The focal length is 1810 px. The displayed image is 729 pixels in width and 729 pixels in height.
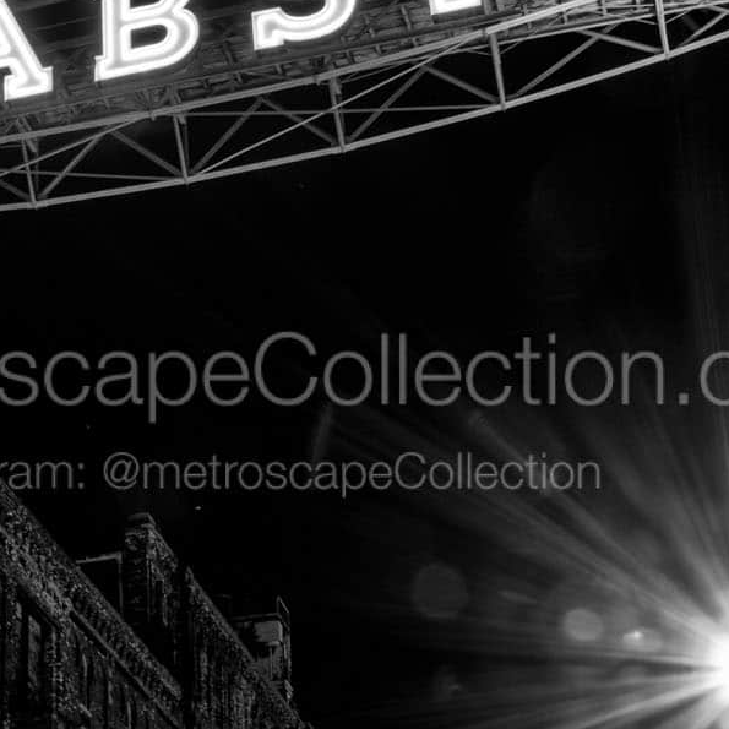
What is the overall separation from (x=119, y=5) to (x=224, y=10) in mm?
1709

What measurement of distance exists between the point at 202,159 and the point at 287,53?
7.03 feet

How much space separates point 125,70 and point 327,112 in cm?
307

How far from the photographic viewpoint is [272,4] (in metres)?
28.5

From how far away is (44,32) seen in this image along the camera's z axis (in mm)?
33521

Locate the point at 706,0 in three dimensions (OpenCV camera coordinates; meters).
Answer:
(5.22, -5.57, 28.56)

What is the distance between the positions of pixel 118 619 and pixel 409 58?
25.6m

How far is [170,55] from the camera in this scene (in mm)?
26907

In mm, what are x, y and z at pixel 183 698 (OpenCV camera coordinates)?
(-5514, 10184, 54697)

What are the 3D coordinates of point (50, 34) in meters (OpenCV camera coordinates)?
(-6.48, -6.81, 37.43)

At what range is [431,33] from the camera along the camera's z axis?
27.0 m

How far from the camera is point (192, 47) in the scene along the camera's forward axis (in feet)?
88.1

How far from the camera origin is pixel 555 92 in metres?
27.1

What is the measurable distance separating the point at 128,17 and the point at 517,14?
228 inches

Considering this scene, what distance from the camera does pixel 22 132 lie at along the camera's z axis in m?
27.4

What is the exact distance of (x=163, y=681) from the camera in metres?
53.0

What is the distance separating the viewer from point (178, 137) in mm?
26586
